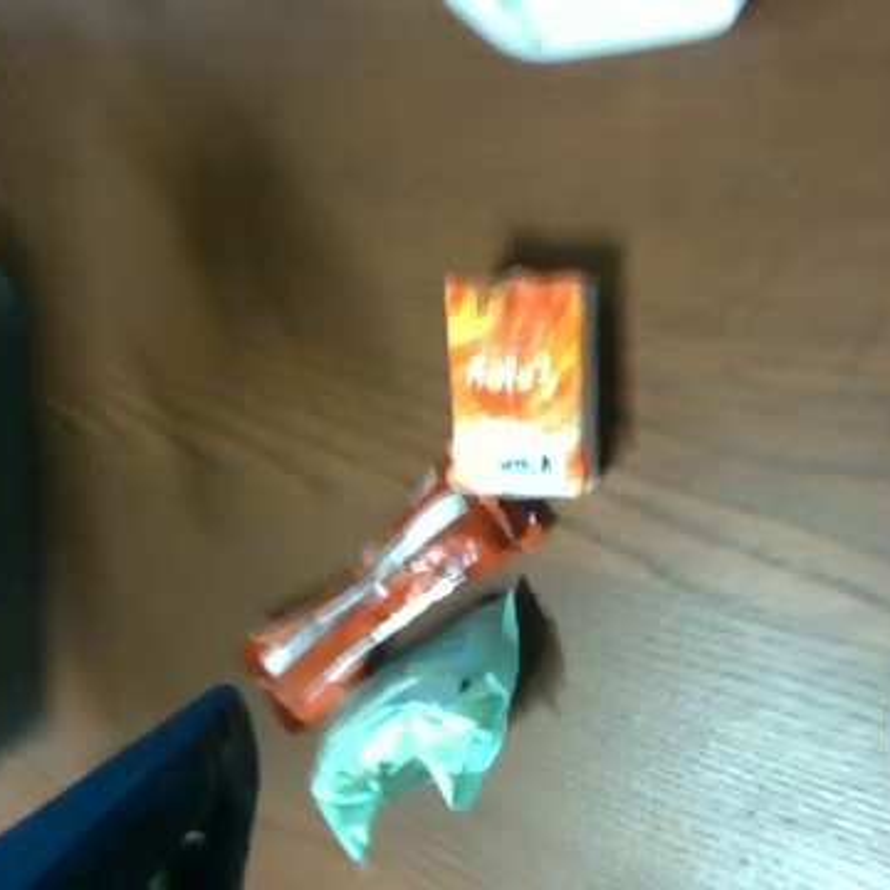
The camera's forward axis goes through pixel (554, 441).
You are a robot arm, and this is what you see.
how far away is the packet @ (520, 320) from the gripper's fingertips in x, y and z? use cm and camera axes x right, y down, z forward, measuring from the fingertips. (-1.1, -7.5, 17.2)
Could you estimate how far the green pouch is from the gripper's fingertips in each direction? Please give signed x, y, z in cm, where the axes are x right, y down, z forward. (-5.0, 7.1, 19.6)
